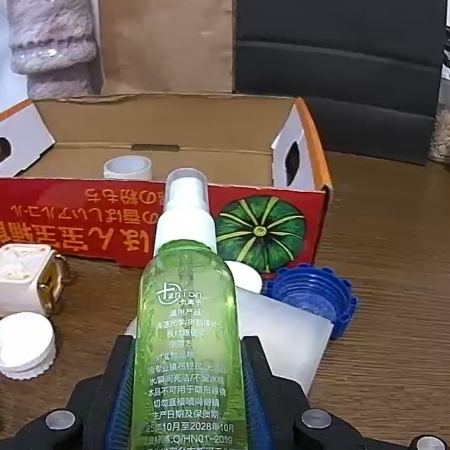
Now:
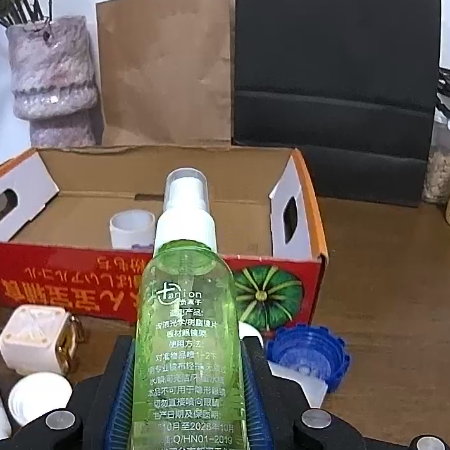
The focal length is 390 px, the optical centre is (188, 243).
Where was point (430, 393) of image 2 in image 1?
[443, 347]
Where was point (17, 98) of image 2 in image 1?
[14, 52]
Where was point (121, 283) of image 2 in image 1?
[110, 218]
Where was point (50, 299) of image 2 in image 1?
[37, 239]
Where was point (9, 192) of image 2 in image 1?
[2, 140]
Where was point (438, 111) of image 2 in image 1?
[445, 67]
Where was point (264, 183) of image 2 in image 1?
[266, 133]
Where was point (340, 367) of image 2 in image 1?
[346, 310]
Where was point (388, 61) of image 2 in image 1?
[394, 14]
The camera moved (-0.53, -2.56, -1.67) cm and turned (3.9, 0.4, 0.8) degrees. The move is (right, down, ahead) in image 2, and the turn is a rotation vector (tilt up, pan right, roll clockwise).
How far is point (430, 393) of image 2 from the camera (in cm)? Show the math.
Match in image 1: (443, 347)
Lens distortion: too large to triangulate
Depth by eye ≈ 20.7 cm
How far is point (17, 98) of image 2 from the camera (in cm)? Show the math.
Match in image 1: (14, 52)
Lens distortion: too large to triangulate
Depth by eye ≈ 49.9 cm
